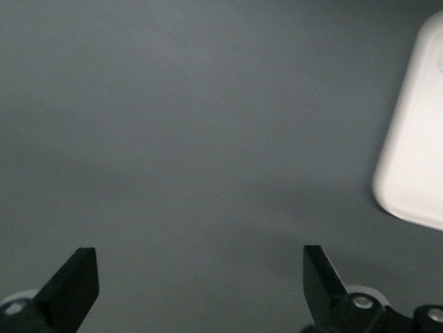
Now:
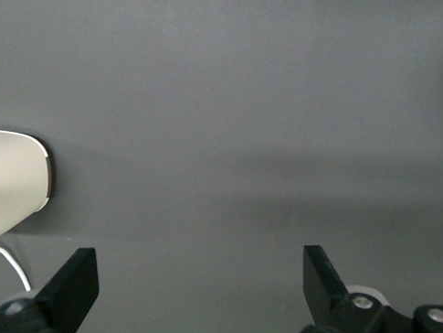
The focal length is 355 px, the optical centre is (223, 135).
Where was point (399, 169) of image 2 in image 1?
[250, 258]
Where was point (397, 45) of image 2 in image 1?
[268, 95]
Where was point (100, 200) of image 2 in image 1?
out of view
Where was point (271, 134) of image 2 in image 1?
[97, 174]
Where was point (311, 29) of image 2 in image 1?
[162, 54]
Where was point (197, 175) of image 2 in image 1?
[6, 204]
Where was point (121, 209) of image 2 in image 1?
out of view
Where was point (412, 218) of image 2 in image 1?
[259, 325]
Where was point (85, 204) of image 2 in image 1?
out of view
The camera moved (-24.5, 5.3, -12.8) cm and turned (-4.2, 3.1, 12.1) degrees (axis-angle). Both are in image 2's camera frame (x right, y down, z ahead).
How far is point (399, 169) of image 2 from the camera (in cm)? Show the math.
Match in image 1: (250, 258)
Lens distortion: small
Corrected for the turn = (250, 258) rotated by (4.2, -3.1, -12.1) degrees = (252, 223)
Disparity in x = 252 - 399 = -147 px
Pixels from centre = 252 - 223 = 29 px
Depth = (focal length · move right - pixels from centre · move ahead) / disparity = (355 · (-24.5) - 29 · (-12.8)) / (-147) = (-8697.5 - (-371.2)) / (-147) = -8326.3 / (-147) = 56.6 cm
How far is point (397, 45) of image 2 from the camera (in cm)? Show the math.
Match in image 1: (268, 95)
Lens distortion: small
Corrected for the turn = (268, 95) rotated by (4.2, -3.1, -12.1) degrees = (237, 62)
Disparity in x = 237 - 397 = -160 px
Pixels from centre = 237 - 223 = 14 px
Depth = (focal length · move right - pixels from centre · move ahead) / disparity = (355 · (-24.5) - 14 · (-12.8)) / (-160) = (-8697.5 - (-179.2)) / (-160) = -8518.3 / (-160) = 53.2 cm
